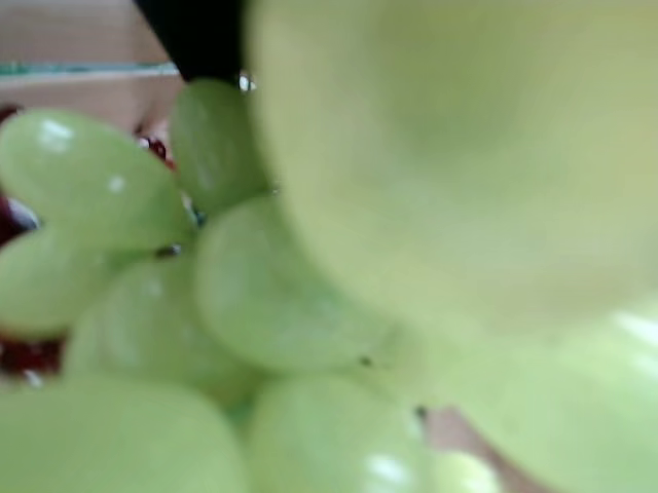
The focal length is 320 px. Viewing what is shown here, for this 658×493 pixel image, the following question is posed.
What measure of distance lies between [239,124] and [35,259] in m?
0.048

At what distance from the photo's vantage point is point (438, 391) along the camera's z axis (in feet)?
0.212

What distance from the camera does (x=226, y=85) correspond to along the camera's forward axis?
0.195 ft

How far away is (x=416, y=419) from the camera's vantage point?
0.215 ft

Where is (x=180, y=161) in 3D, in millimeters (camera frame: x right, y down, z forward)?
(-29, -19, 60)

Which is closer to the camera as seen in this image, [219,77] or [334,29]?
[334,29]

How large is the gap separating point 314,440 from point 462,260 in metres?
0.036

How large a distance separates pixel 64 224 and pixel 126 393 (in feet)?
0.113

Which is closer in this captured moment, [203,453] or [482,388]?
[203,453]

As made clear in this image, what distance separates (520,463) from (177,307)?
0.080m

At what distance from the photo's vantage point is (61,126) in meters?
0.056

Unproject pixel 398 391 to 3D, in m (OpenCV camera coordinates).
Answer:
(0.012, 0.025, 0.063)

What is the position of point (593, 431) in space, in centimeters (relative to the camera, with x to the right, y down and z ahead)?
(5.1, 3.3, 6.3)

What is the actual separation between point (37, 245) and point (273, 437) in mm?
59

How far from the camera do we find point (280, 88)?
0.049m

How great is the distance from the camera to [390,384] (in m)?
0.063

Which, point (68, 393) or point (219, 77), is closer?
point (68, 393)

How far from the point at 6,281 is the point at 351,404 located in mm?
71

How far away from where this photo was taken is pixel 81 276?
64mm

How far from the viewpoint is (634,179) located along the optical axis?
0.151 ft

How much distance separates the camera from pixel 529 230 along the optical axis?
50 mm
